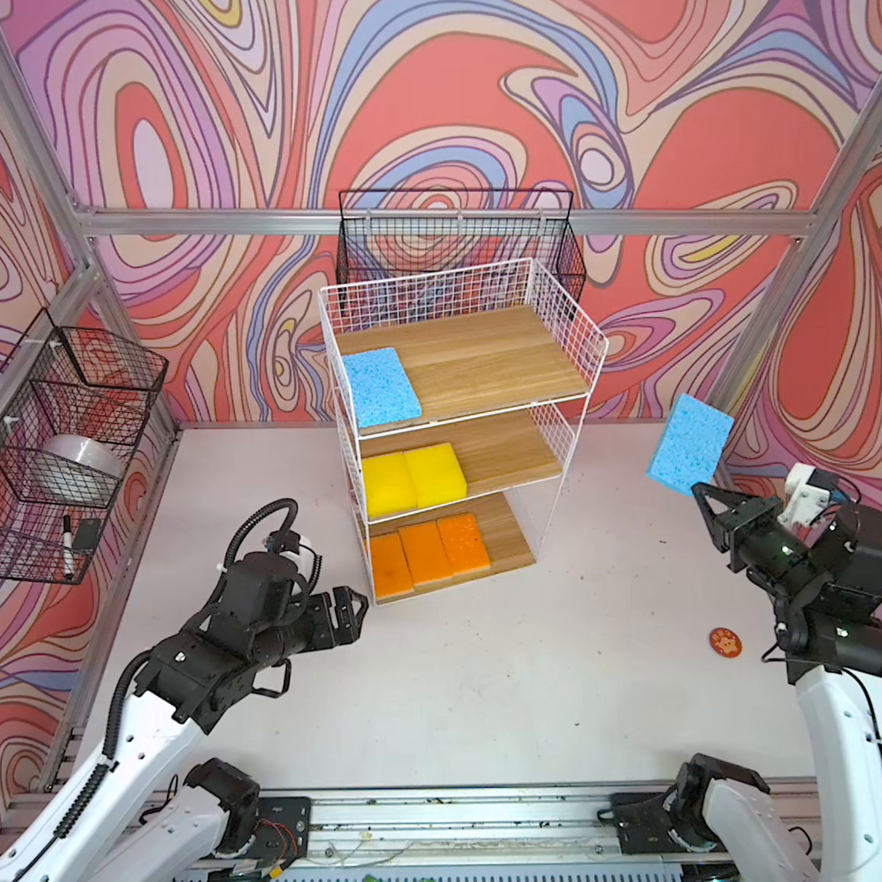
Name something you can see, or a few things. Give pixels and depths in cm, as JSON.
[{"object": "orange sponge with pale back", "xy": [393, 579], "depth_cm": 96.2}, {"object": "yellow sponge near shelf", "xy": [389, 488], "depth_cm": 77.9}, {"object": "yellow sponge", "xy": [435, 472], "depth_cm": 79.4}, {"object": "orange sponge", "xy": [462, 538], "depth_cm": 101.0}, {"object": "red star button badge", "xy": [721, 639], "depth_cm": 92.4}]
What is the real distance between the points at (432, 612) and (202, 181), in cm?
79.1
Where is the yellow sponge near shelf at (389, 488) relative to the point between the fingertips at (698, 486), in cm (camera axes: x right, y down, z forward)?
-39.9, 0.4, 5.5
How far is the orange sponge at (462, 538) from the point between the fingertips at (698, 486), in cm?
41.1
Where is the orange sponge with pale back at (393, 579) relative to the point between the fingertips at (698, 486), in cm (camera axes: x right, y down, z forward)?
-40.0, 16.2, 23.8
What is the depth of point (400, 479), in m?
0.788
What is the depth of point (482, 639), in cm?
92.4
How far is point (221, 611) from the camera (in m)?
0.551
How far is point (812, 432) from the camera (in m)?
0.955
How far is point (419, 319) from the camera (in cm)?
79.5
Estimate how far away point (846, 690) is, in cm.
48.1
